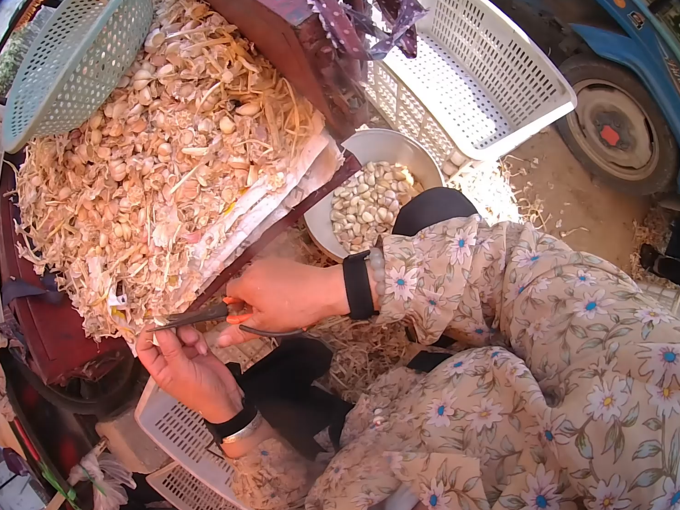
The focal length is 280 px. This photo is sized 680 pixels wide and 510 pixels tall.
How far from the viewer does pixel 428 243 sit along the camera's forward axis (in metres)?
0.248

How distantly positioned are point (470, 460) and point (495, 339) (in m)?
0.151

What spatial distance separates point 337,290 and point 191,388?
17.1cm

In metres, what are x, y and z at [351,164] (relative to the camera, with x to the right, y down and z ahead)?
(0.015, -0.121, 0.364)

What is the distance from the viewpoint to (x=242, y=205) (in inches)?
13.51

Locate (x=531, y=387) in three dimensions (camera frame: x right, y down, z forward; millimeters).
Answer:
(100, 68, 109)

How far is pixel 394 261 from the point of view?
0.239 meters

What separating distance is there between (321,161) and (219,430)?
0.330 meters

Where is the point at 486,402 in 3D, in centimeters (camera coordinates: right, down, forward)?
(10.2, 10.1, 15.5)

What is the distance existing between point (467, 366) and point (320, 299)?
5.59 inches

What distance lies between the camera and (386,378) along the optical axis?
13.25 inches

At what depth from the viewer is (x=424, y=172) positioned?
0.547 metres

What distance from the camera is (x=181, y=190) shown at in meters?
0.345

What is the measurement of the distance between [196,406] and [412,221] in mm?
310

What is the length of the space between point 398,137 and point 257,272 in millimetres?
399

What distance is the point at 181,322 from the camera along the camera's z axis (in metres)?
0.238

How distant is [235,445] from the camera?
23.6 cm

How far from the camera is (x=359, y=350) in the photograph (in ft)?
2.331
